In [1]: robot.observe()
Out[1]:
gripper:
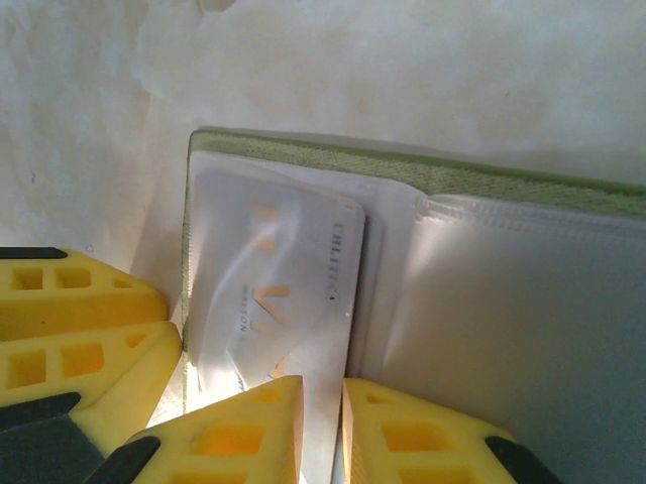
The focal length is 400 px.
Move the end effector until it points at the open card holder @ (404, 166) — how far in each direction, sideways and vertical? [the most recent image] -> 1.6cm right and 5.2cm up.
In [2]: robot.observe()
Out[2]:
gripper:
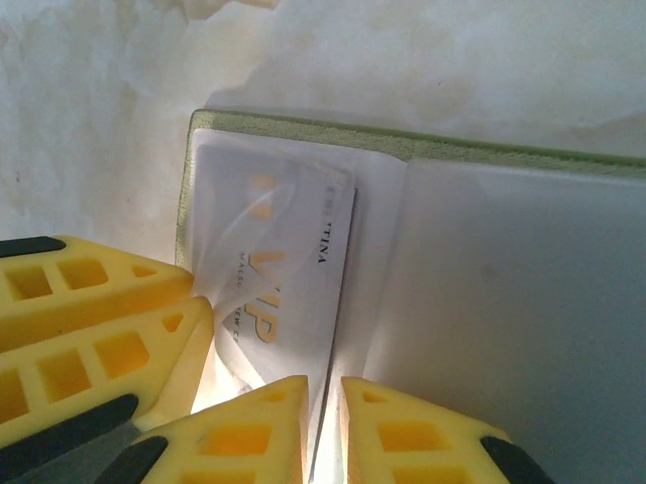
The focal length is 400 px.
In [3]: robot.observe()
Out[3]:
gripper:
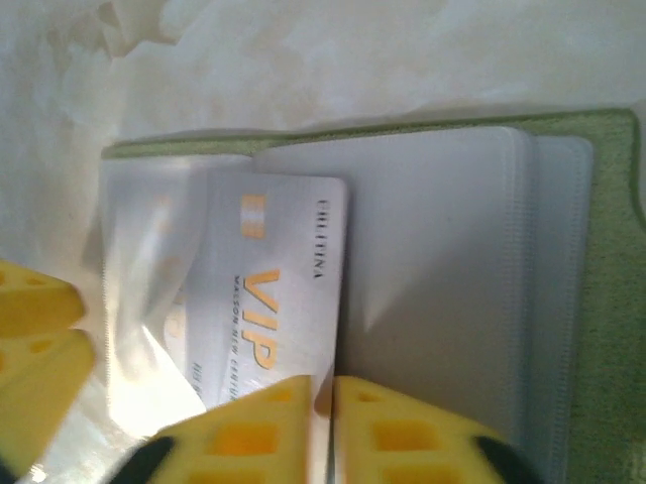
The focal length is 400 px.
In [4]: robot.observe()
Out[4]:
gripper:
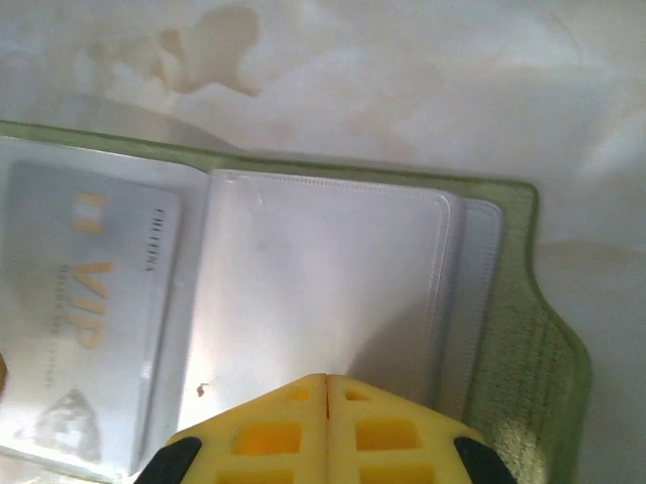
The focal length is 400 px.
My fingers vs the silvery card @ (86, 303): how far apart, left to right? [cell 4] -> 7.0cm left.
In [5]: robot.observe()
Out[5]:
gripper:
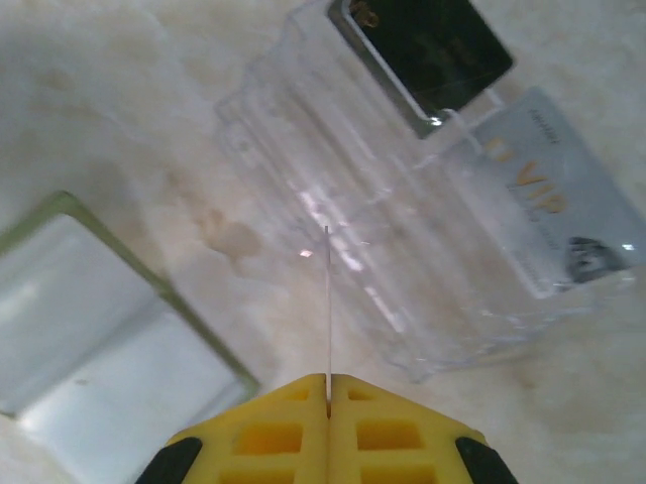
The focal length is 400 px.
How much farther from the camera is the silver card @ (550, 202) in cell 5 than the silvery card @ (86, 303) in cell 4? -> 6.5cm.
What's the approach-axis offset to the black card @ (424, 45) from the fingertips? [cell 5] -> 13.8cm.
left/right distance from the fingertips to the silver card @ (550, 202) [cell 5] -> 10.3cm right.
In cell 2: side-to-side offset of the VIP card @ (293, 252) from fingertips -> 0.8cm left.
